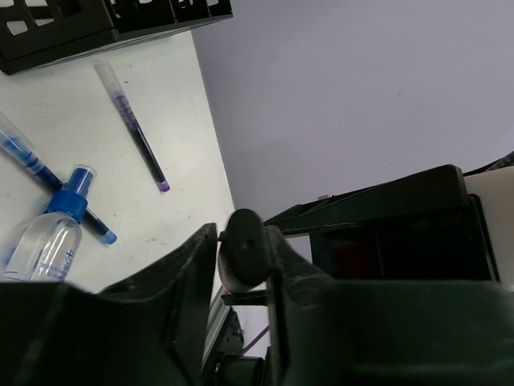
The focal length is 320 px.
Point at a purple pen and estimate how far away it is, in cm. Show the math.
Pixel: (104, 70)
Edge pixels: (100, 62), (165, 191)
Span in the image = √((165 - 100)² + (191 - 62)²) = 144 px
True span ≈ 13.9 cm
Distance from the camera = focal length · true span / span in the image = 320 · 13.9 / 144 = 30.9 cm
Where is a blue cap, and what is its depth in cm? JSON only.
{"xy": [68, 201], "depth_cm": 20.7}
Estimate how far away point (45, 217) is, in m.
0.198
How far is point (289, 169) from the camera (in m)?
0.590
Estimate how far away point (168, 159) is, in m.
0.372
